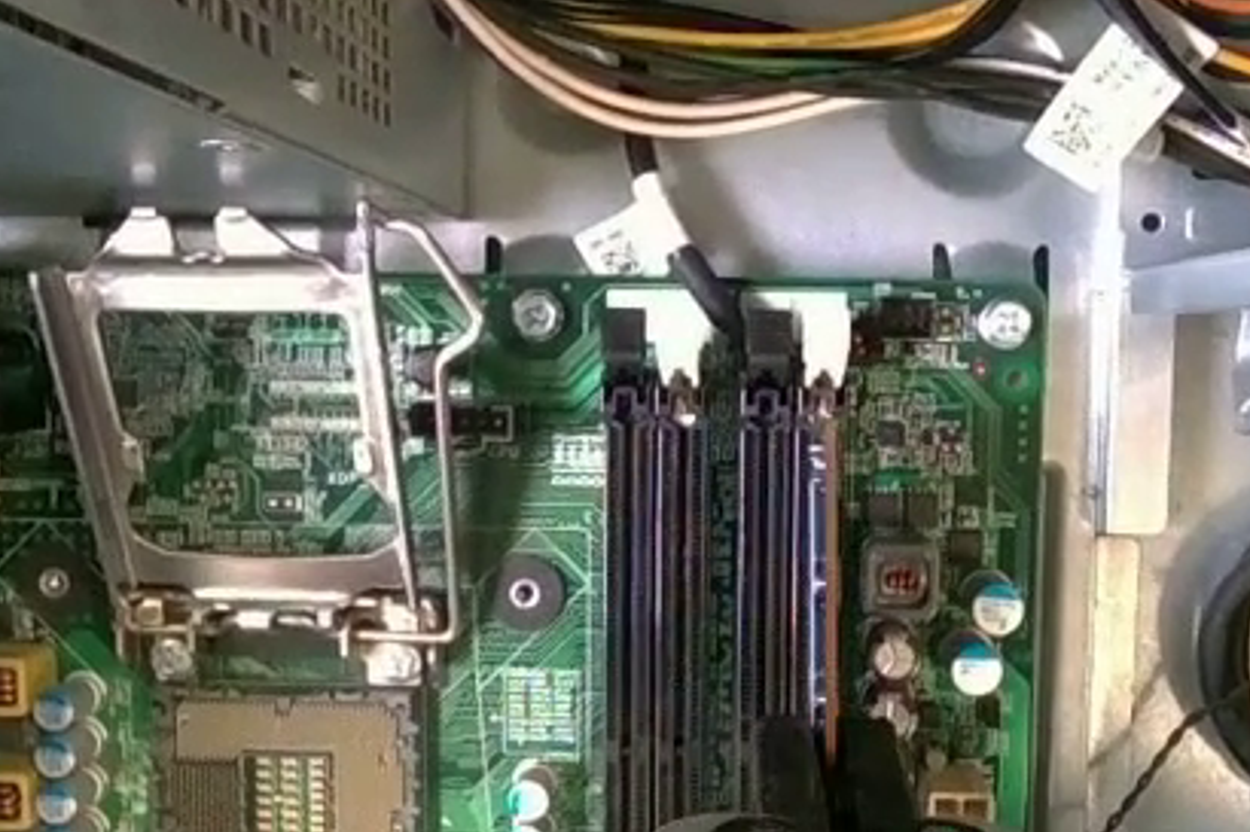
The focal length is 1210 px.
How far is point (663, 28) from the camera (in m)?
0.181
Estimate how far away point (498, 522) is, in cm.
18.7
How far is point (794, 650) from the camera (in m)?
0.177
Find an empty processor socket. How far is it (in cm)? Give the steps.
Location: (266, 827)
Opposite edges: (163, 819), (413, 819)
Size in pixels = 413 - 163 = 250 px
Real size ≈ 3.9 cm
Depth = focal length · real size / size in pixels = 1210 · 3.9 / 250 = 18.9 cm
